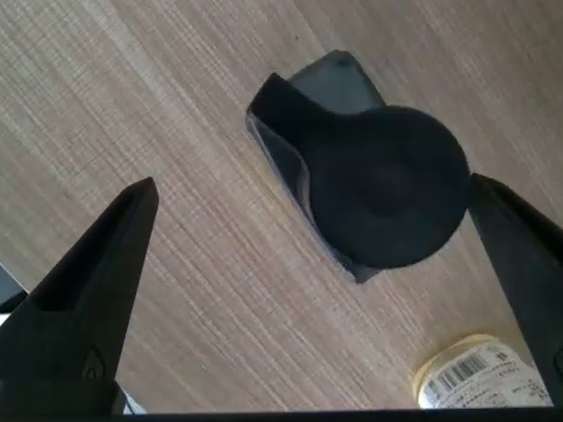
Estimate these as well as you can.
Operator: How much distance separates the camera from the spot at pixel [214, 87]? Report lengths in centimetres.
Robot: 19.1 cm
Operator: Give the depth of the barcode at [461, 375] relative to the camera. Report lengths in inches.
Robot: 8.1 in
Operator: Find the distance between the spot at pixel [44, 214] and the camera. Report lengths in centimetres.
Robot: 19.6 cm
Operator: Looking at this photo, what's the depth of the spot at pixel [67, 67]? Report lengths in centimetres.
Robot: 18.5 cm
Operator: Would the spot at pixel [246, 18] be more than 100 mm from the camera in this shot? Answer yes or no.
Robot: Yes
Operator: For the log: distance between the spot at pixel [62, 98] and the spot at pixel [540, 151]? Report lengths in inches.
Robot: 9.8 in
